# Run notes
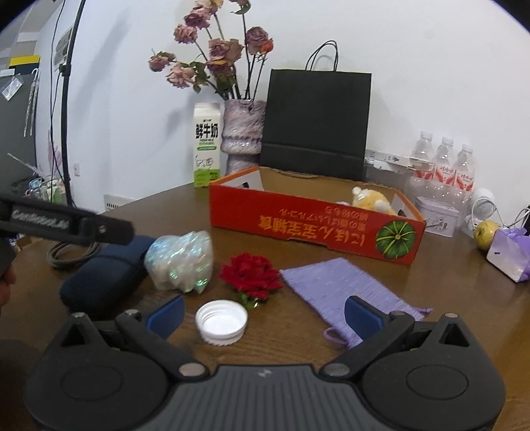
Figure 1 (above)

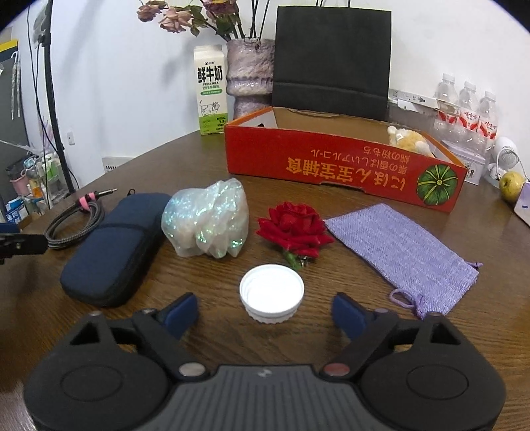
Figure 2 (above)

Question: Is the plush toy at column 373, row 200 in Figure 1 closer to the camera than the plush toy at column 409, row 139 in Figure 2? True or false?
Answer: False

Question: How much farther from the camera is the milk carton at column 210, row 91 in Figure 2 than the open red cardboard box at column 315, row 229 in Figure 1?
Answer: 15.5 cm

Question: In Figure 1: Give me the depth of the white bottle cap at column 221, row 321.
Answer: 18.6 cm

